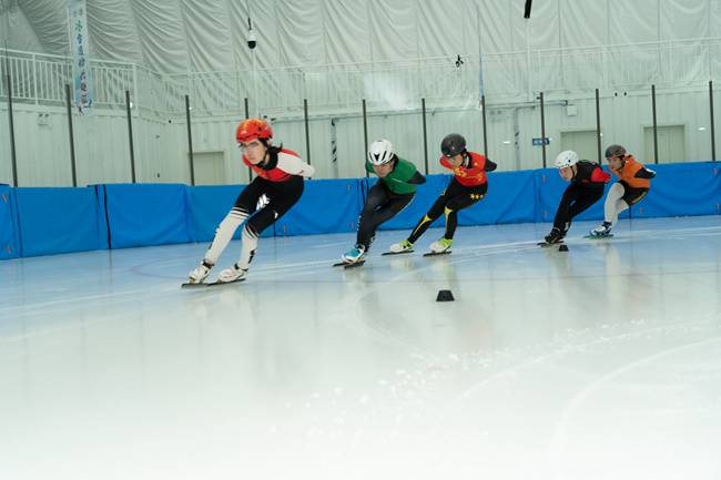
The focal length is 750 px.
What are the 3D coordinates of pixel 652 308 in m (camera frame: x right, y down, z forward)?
(1.51, 0.36, 3.85)

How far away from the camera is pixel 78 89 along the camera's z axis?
1404 cm

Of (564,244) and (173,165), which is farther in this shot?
(173,165)

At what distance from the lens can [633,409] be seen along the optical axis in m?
2.08

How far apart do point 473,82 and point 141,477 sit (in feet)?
62.6

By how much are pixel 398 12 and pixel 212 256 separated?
17.9 metres

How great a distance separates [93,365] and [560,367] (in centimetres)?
184

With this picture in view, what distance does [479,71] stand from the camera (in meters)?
19.1

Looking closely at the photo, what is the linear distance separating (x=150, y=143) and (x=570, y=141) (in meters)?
11.2

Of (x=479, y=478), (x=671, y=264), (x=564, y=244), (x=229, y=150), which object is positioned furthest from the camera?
(x=229, y=150)

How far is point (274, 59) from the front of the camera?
22.4 m

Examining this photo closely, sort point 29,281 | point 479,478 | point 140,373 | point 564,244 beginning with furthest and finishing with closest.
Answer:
1. point 564,244
2. point 29,281
3. point 140,373
4. point 479,478

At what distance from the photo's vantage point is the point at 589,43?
2144cm

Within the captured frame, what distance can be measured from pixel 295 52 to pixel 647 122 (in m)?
10.2

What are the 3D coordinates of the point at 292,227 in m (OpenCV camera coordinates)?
(-1.48, -0.26, 16.12)

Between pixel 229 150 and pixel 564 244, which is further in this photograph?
pixel 229 150

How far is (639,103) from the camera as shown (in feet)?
63.4

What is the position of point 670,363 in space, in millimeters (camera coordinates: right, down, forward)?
(1091, 433, 2623)

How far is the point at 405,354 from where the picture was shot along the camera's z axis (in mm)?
2975

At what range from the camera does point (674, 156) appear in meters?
19.9

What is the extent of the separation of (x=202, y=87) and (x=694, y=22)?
46.0 ft

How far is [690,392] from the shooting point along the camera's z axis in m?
2.21

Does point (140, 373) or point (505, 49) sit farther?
point (505, 49)
